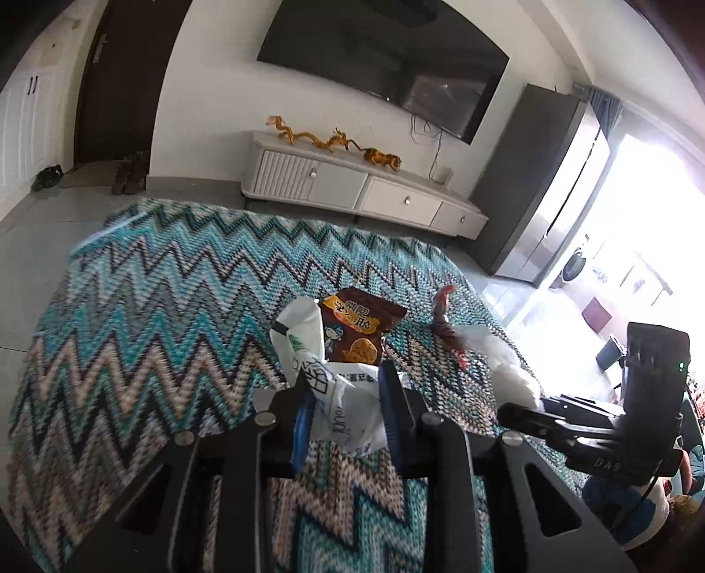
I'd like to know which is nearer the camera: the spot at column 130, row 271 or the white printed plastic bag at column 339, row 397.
white printed plastic bag at column 339, row 397
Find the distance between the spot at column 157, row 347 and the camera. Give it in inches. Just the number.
6.9
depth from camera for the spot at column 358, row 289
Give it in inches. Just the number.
12.2
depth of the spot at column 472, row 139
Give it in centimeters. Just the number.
165.2
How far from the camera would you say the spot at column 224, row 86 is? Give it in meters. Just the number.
0.976
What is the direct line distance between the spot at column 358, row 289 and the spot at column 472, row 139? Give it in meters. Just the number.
2.023
